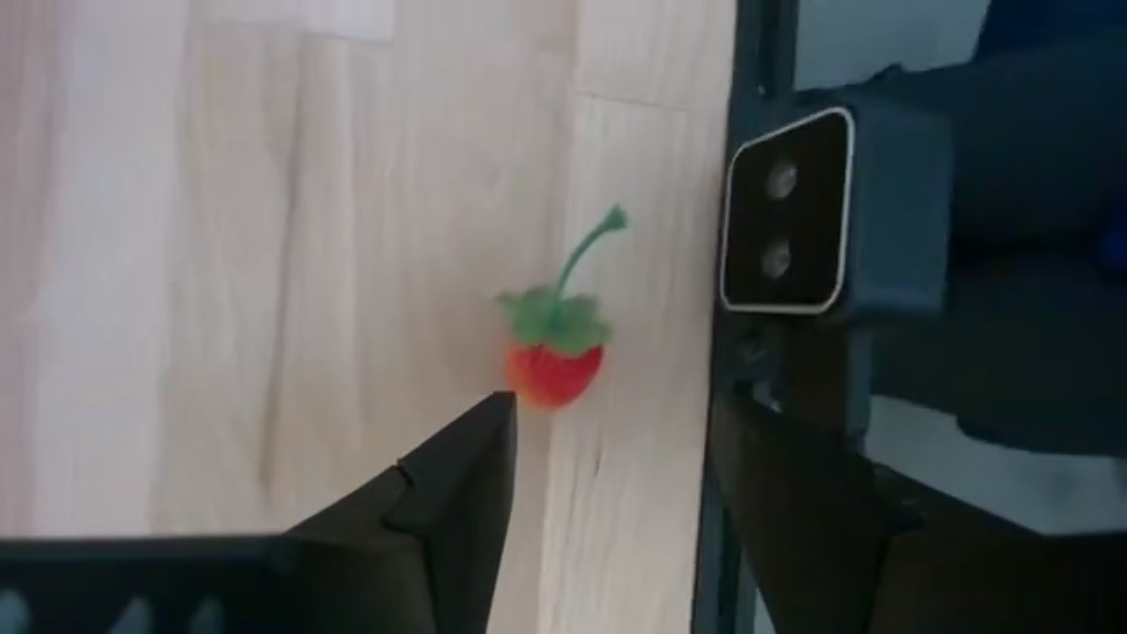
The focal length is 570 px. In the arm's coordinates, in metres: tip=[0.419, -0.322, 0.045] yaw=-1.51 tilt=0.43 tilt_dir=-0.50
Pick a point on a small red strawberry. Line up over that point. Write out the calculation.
Small red strawberry: pixel (555, 367)
Spot straight below the gripper: (576, 400)
Gap right in the picture ≈ -0.007 m
Gap up in the picture ≈ 0.008 m
Picture right, in the arm's axes = (cos(yaw), sin(yaw)) = (cos(-1.51), sin(-1.51)) = (0.061, -0.998)
Picture up, in the arm's axes = (-sin(yaw), cos(yaw)) = (0.998, 0.061)
Move = gap right × picture right + gap up × picture up = -0.007 × (0.061, -0.998) + 0.008 × (0.998, 0.061) = (0.008, 0.007) m
Goal = tip + move = (0.419, -0.322) + (0.008, 0.007) = (0.427, -0.315) m
Distance to move = √(0.008² + 0.007²) = 0.011 m
Lined up before moving (within 0.02 m)? 0.011 < 0.02, so yes
